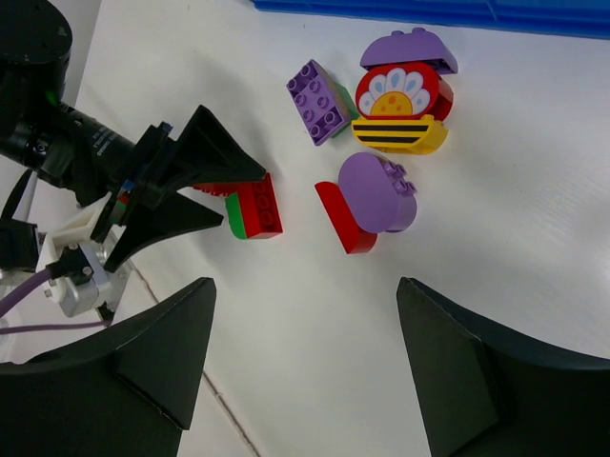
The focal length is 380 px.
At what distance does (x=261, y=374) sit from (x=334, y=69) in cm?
30.4

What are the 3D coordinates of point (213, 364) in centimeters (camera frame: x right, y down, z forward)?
(-11.3, 15.1, 43.1)

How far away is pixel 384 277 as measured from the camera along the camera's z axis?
0.30m

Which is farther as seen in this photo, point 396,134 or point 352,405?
point 352,405

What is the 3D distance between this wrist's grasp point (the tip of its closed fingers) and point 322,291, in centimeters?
19.1

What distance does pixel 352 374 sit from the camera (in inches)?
12.53

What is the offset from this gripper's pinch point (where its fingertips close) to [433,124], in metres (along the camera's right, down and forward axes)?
(0.082, -0.093, 0.096)

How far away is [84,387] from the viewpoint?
0.06 meters

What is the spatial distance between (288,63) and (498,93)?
199mm

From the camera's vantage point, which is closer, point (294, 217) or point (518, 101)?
point (518, 101)

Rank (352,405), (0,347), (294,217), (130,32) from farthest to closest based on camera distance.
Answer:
1. (0,347)
2. (130,32)
3. (294,217)
4. (352,405)

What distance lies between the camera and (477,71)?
256 millimetres

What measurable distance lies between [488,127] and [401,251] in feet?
0.35

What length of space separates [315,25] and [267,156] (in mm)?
129

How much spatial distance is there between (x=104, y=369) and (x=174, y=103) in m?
0.47

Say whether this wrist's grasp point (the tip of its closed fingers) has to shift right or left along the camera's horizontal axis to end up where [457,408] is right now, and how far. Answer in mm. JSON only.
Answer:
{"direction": "right", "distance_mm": 39}

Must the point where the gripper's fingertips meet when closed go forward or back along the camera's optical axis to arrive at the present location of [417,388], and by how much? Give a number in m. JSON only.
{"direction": "back", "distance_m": 0.024}

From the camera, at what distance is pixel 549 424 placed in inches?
2.30

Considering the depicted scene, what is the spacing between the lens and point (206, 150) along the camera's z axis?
303 millimetres

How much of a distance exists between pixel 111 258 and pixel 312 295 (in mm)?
175

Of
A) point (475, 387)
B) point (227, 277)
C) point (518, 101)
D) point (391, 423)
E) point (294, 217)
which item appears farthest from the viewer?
point (227, 277)

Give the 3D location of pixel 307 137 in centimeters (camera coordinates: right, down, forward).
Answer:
(-0.4, -8.8, 34.7)

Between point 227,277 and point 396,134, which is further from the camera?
point 227,277

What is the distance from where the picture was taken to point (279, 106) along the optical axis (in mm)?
368

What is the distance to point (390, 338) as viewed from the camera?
0.30 m

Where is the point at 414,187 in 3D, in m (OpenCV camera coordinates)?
(0.077, -0.035, 0.283)

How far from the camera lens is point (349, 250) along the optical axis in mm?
285
